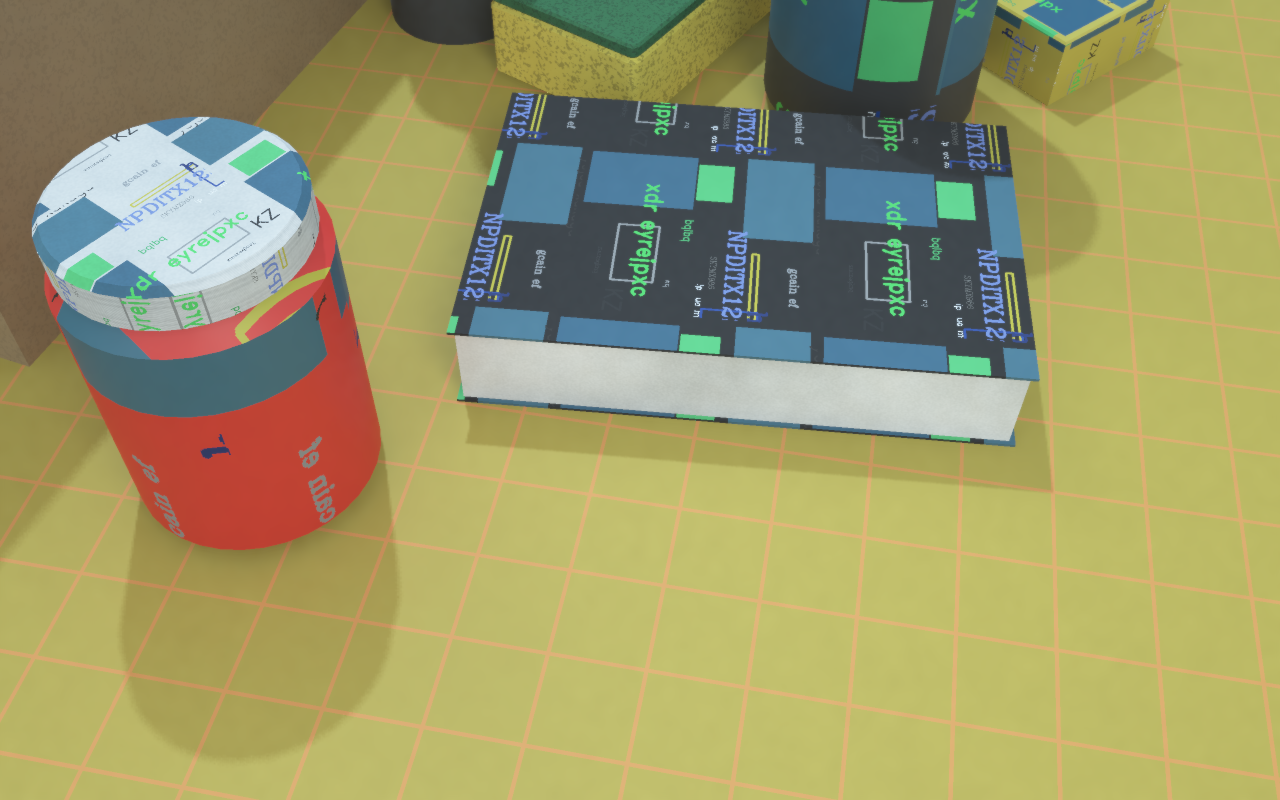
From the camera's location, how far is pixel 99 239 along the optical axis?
12.31 inches

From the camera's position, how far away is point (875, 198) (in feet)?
1.443

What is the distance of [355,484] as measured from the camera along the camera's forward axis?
0.386 metres

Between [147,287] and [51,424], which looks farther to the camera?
[51,424]

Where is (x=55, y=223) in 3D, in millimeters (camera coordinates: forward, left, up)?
(316, 143, 43)

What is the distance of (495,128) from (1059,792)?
322mm

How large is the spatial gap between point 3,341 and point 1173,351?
391 millimetres

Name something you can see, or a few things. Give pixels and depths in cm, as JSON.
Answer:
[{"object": "book", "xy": [749, 270], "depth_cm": 41.6}]

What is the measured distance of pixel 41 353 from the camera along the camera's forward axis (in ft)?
1.427

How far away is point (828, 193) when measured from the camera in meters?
0.441

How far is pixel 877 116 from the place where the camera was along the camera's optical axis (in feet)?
1.595

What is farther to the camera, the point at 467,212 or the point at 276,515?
the point at 467,212

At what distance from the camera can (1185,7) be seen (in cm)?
57.4

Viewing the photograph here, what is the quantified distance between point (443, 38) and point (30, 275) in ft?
0.679

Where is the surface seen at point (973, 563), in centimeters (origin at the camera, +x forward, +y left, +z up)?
(38.3, -9.9, -4.8)

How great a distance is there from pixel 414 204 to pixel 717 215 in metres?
0.123

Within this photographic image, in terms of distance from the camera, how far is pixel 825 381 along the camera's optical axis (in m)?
0.399

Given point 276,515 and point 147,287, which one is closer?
point 147,287
